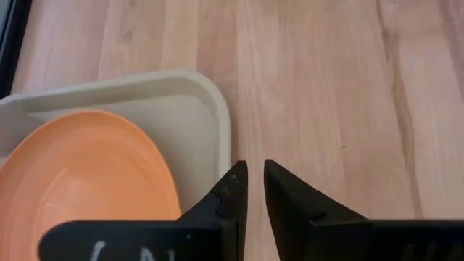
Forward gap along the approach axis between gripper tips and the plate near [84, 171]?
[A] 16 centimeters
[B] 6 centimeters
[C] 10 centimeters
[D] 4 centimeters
A

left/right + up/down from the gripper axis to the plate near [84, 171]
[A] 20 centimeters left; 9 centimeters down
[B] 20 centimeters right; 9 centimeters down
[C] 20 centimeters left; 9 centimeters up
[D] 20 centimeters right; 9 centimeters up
A

